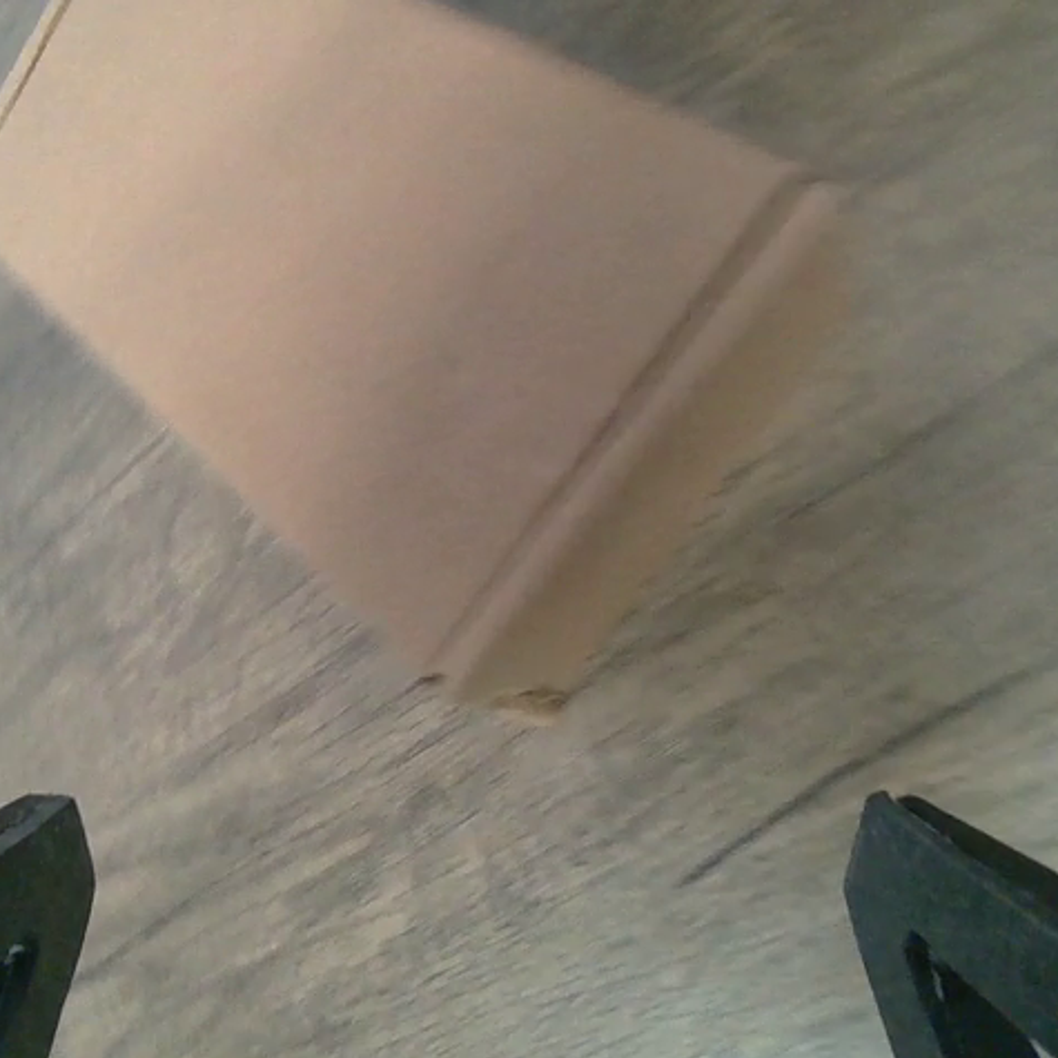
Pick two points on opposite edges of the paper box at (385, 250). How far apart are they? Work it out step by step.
True size ≈ 8.8 cm
Edges: (220, 471), (538, 47)
Apparent size = √((538 − 220)² + (471 − 47)²) = 530 px
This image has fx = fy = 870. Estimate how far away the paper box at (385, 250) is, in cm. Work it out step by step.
Distance from the camera = focal length × true size / apparent size = 870 × 8.8 / 530 = 14.4 cm
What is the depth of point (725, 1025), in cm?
15.3
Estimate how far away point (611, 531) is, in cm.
13.6
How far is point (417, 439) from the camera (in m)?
0.138
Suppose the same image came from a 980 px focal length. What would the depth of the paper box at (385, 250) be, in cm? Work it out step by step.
Distance from the camera = focal length × true size / apparent size = 980 × 8.8 / 530 = 16.3 cm
